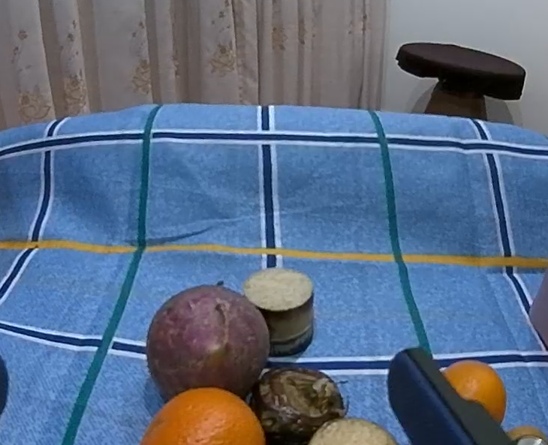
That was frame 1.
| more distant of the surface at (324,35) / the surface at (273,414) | the surface at (324,35) |
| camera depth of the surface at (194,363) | 16 cm |
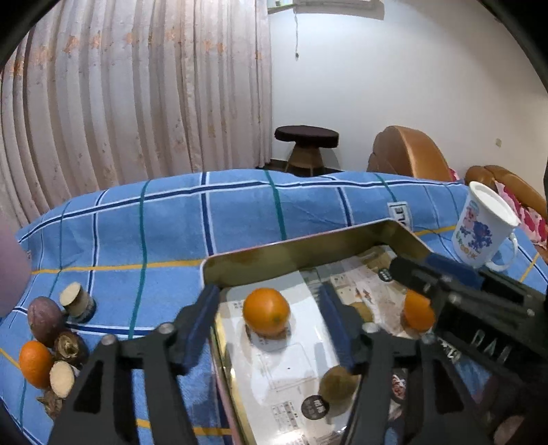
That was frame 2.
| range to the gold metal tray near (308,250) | 18 cm |
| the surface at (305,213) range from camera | 22 cm |
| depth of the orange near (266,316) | 13 cm |
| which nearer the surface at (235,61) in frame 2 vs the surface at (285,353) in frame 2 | the surface at (285,353) in frame 2 |
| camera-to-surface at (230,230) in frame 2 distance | 21 cm |
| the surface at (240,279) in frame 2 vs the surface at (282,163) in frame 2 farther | the surface at (282,163) in frame 2 |
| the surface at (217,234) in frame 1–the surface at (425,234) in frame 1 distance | 13 cm |
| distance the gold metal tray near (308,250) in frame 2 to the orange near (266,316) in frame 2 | 7 cm |
